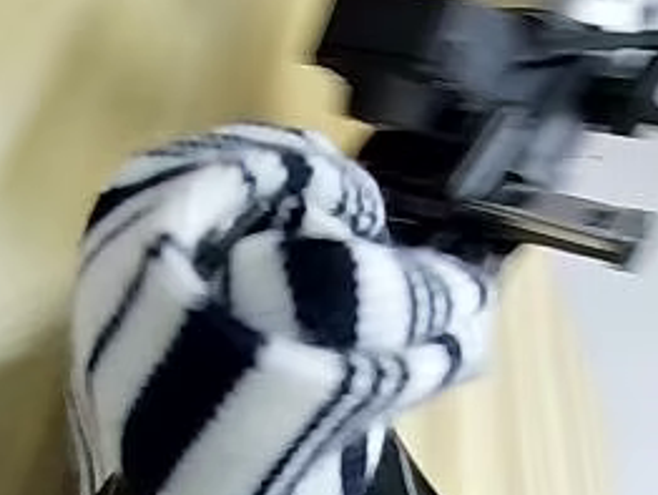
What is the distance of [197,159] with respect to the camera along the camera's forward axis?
72mm

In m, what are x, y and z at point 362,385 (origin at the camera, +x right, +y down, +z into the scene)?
(0.002, 0.010, 0.055)

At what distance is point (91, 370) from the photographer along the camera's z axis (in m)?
0.061

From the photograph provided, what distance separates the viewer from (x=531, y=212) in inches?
8.37

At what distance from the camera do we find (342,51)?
182mm

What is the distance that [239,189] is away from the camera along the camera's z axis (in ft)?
0.230

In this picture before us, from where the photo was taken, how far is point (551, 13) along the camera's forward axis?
0.226m

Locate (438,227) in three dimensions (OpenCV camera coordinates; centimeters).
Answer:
(3.0, -0.5, 21.6)

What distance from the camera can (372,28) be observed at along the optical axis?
0.589ft

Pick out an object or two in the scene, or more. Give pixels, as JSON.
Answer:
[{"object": "small wad", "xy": [259, 340]}]

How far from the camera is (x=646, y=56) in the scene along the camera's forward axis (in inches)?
9.57
